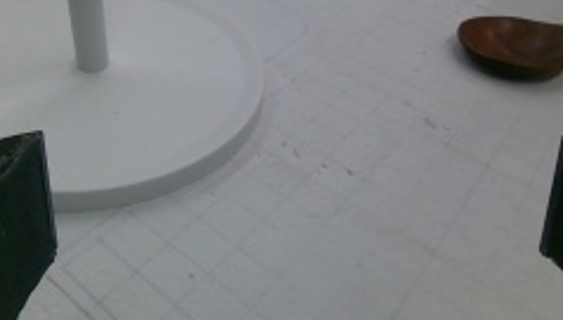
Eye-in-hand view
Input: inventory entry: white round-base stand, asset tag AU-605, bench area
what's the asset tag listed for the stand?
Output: AU-605
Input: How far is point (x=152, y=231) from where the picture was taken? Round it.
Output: 0.23 m
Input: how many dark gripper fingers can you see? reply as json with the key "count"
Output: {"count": 2}
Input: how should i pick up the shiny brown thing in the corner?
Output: gently, by its rim
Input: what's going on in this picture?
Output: a gripper's two dark fingers frame a white surface with faint grid lines, with a round white base and post on the left and a curved brown object at the upper right.
